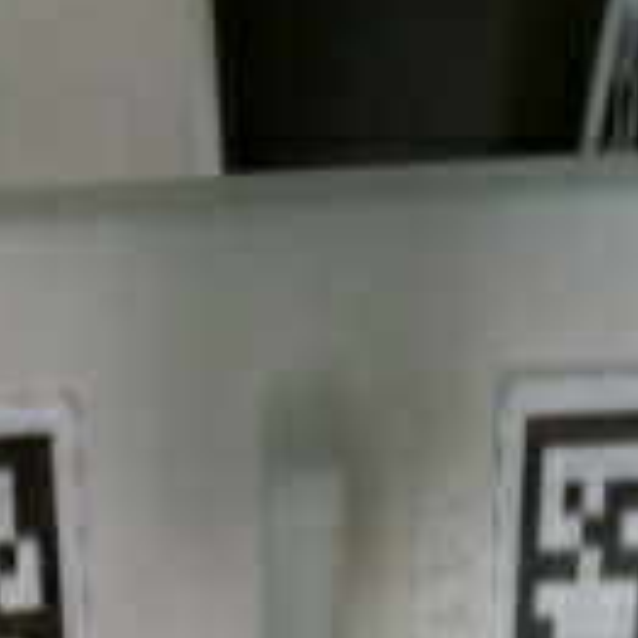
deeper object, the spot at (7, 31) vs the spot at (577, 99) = the spot at (577, 99)
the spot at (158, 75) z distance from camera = 6.6 in
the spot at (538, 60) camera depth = 7.3 in
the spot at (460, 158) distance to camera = 7.3 in
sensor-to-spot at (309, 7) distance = 6.9 in
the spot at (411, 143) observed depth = 7.2 in
